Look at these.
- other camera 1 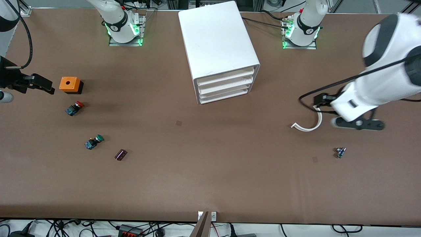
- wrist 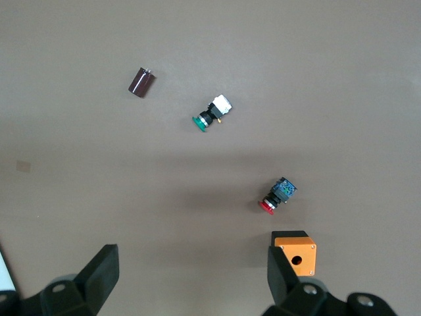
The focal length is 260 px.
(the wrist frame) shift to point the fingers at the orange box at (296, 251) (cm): 18.5 right and 16.9 down
